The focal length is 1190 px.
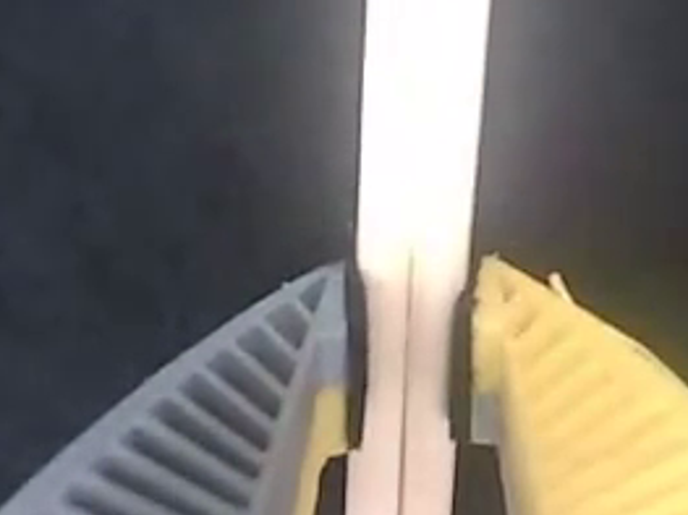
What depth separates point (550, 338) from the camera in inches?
4.68

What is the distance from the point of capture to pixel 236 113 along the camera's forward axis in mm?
139

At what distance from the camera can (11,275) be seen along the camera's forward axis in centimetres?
14.7

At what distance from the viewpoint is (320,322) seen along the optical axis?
4.71 inches

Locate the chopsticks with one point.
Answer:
(414, 40)

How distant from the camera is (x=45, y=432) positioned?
0.155 m
